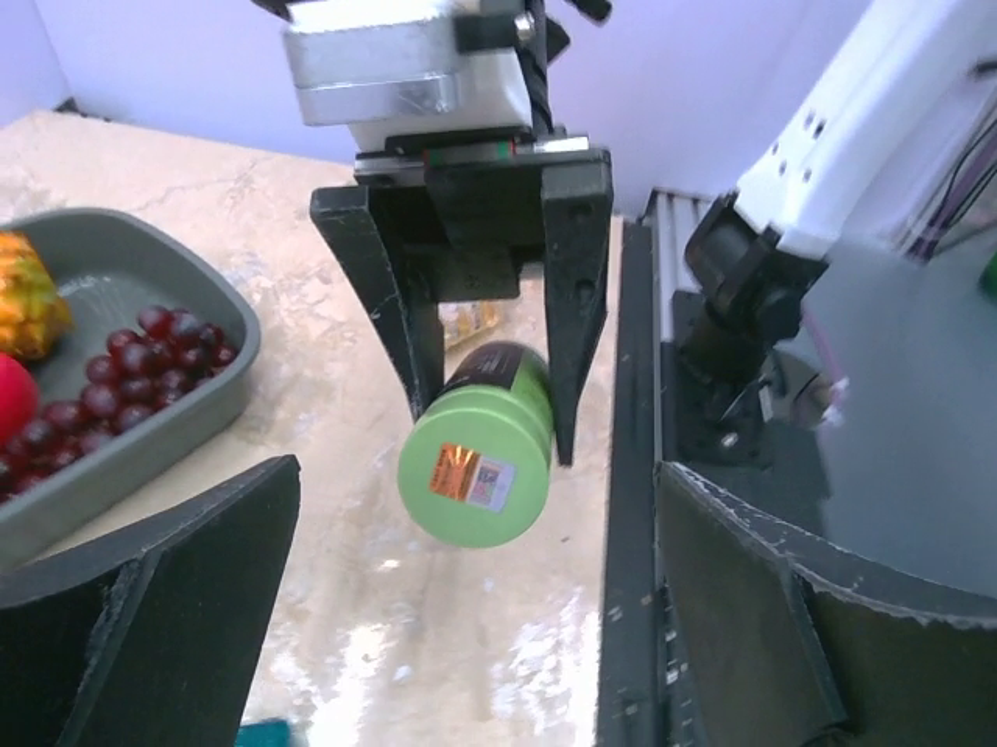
how far do the fingers have to go forward to get to the green lid at (475, 455)
Round it.
Answer: 3 cm
